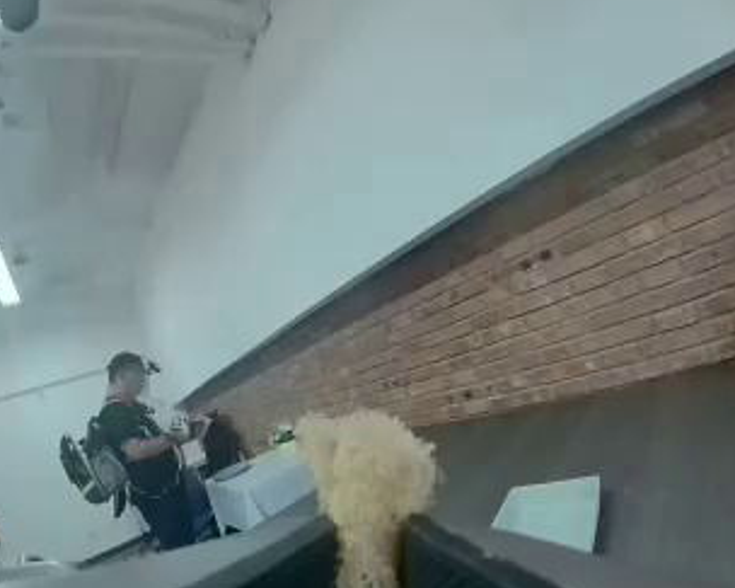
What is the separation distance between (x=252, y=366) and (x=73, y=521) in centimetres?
295.2

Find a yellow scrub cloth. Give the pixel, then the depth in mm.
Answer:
(363, 453), 107 mm

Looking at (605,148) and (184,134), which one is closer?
(605,148)

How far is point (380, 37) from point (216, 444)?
10.273ft

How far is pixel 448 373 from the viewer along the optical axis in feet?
4.413

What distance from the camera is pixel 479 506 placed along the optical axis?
623 millimetres

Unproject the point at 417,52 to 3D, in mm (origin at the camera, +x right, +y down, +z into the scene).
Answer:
(156, -781, 1082)

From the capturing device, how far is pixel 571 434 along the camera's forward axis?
0.763 m

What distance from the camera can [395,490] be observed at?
98 millimetres

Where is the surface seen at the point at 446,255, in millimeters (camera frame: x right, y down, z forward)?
(278, -140, 1284)

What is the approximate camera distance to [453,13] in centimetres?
97.2

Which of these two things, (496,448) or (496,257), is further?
(496,257)

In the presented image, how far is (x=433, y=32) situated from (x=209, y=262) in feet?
6.399

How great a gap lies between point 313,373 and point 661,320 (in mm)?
1634

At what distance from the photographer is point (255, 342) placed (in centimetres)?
210.6

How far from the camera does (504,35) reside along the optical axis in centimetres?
88.6

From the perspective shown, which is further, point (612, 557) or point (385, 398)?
point (385, 398)

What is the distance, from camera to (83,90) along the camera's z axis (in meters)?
1.764
